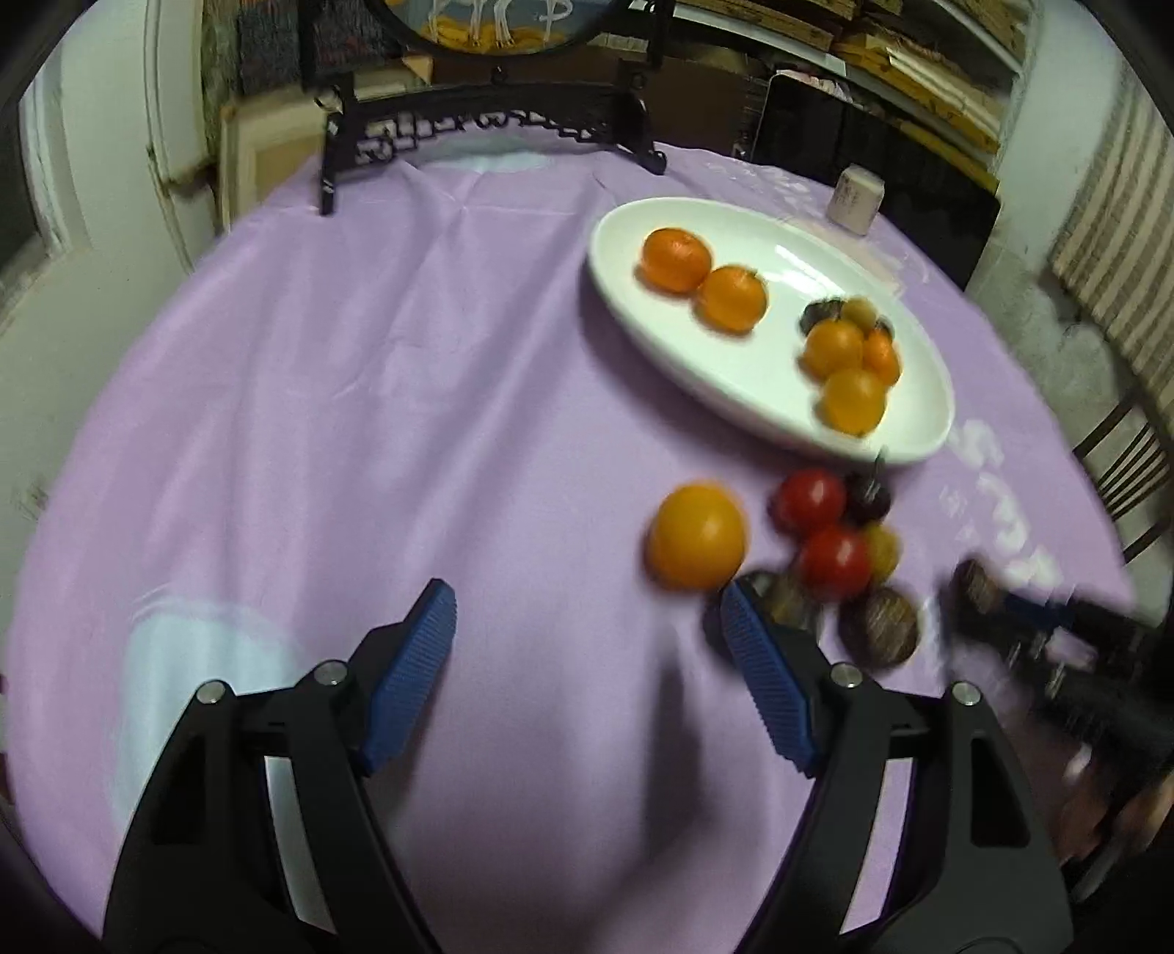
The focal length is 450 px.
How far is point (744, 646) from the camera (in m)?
0.099
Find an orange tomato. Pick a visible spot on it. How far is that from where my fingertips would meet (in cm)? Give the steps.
Where the fingertips would meet: pixel (585, 584), depth ≈ 13.1 cm
Orange tomato: pixel (695, 536), depth ≈ 14.5 cm
Forward = object depth - fingertip depth = 14.5 - 13.1 = 1.4 cm
Right of the fingertips ≈ 3.7 cm
Down from the fingertips ≈ -1.1 cm
Total distance = √(forward² + right² + down²) = √(1.4² + 3.7² + (-1.1)²) = 4.1 cm
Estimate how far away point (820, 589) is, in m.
0.154
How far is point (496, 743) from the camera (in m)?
0.119
